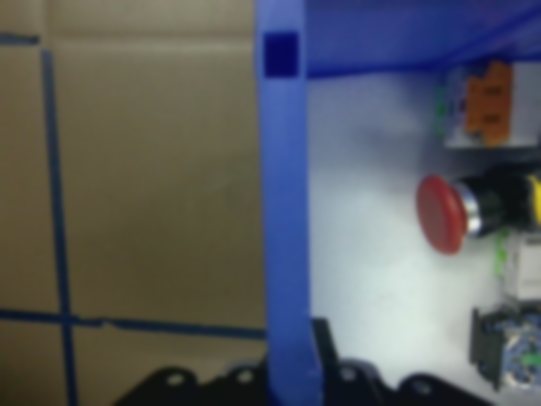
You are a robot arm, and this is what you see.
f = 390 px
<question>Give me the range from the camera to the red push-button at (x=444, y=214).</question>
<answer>About 238 mm</answer>
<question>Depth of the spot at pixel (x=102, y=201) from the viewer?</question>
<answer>About 331 mm</answer>
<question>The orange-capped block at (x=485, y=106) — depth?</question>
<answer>About 236 mm</answer>
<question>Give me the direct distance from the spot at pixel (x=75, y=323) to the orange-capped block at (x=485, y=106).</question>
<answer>About 369 mm</answer>
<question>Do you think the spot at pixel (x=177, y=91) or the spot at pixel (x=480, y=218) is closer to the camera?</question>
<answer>The spot at pixel (x=480, y=218)</answer>
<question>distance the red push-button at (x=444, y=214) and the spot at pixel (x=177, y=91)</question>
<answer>About 216 mm</answer>
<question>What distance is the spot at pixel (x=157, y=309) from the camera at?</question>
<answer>About 341 mm</answer>
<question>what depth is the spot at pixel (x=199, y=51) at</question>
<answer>About 303 mm</answer>
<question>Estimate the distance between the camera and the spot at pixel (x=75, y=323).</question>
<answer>About 352 mm</answer>
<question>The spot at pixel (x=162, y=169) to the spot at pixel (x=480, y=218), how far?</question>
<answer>About 235 mm</answer>
